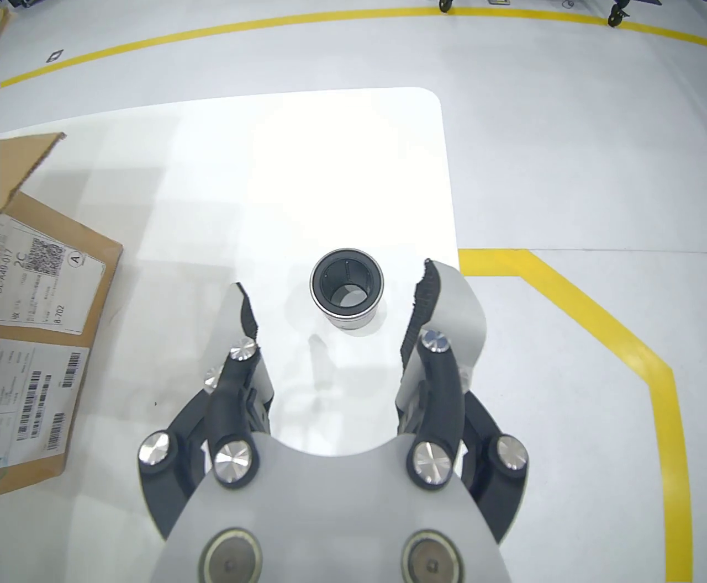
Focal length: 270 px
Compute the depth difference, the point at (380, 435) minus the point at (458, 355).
about 12.8 centimetres

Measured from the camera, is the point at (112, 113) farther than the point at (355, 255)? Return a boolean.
true

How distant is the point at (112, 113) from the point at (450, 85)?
about 129.8 centimetres

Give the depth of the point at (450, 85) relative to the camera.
about 113.4 centimetres

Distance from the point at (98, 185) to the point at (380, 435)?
about 42.8 centimetres

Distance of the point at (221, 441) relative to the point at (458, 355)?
about 7.1 centimetres

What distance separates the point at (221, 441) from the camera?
about 6.2 centimetres

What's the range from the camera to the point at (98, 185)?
about 31.0 centimetres

